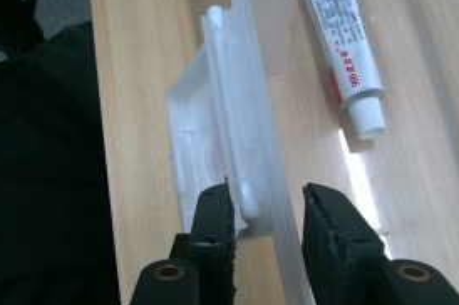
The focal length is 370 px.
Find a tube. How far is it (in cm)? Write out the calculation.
Position in the image: (347, 56)
Edges: (331, 66), (370, 53)
Size in the image = √((370 − 331)² + (66 − 53)²) = 41 px
Physical size ≈ 2.0 cm
Depth = focal length × physical size ÷ size in the image = 370 × 2.0 ÷ 41 = 18.0 cm
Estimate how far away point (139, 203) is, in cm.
19.8
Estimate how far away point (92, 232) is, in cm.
23.3
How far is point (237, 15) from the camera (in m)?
0.08
